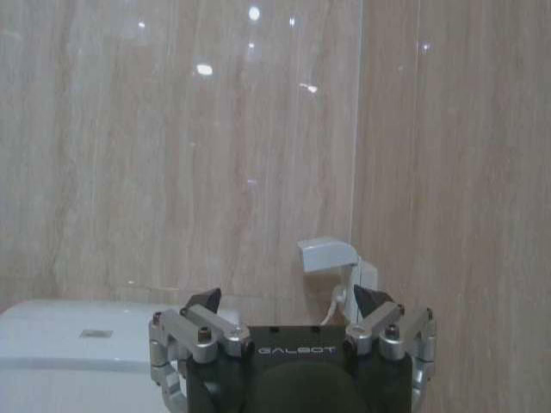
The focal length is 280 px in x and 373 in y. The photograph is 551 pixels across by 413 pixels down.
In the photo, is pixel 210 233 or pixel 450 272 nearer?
pixel 450 272

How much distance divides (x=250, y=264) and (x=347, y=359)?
0.564m

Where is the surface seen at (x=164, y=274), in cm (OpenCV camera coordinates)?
(-26.8, 10.9, 65.1)

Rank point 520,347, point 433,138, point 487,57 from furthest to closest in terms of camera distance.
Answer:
point 433,138, point 487,57, point 520,347

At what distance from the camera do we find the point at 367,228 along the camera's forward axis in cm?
62.6

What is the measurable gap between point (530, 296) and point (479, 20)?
0.247 m

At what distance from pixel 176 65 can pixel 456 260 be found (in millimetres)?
656

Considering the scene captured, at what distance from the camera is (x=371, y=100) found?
25.42 inches

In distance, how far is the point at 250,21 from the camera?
713 millimetres

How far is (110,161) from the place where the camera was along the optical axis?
64.9 centimetres

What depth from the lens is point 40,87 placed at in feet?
2.106

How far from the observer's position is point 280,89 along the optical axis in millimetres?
711

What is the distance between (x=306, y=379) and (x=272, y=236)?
1.902 ft

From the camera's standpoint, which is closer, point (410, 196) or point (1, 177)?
point (410, 196)

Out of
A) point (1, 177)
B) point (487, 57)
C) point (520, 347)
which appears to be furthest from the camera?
point (1, 177)

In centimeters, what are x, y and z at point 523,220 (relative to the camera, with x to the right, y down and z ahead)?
(23.6, 0.7, 27.2)

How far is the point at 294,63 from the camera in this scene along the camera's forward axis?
0.719 m

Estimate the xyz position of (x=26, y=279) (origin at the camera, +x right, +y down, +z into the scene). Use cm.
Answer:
(-55.4, 11.1, 61.1)

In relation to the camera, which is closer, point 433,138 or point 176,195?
point 433,138

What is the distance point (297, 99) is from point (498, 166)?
1.596 feet

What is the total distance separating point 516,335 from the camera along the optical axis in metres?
0.272

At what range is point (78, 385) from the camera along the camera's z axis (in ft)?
1.111

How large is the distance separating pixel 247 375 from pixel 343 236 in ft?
2.020
